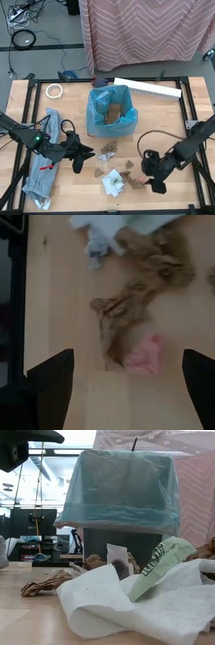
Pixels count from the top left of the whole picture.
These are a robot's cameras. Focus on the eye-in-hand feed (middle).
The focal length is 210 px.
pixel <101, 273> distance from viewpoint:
215 mm.
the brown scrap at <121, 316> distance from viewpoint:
203 mm.
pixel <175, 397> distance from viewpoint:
182 mm.
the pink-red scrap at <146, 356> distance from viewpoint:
184 mm.
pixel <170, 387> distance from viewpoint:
184 mm.
